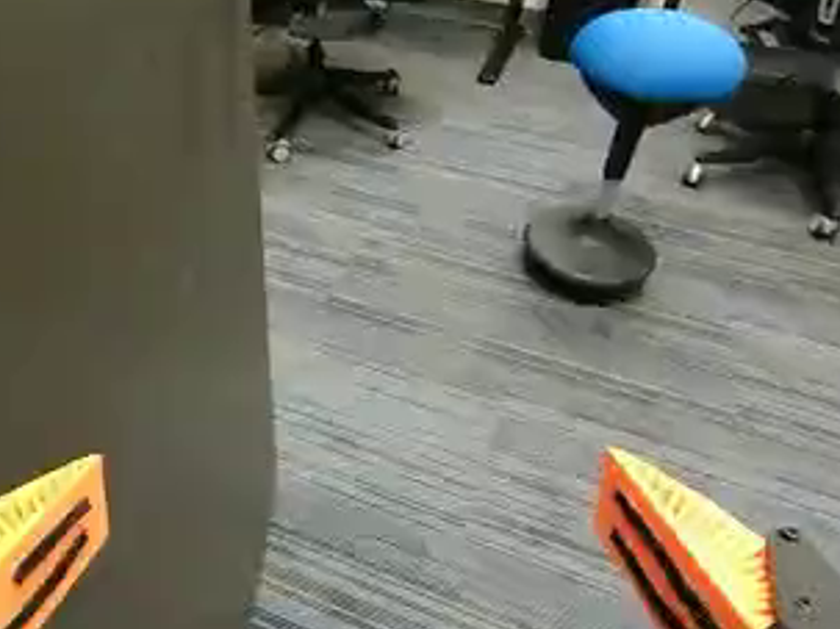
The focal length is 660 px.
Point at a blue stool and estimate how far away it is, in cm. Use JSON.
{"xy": [652, 67], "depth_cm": 122.3}
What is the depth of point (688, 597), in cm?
13.5
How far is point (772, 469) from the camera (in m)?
1.271
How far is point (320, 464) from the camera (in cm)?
125.9
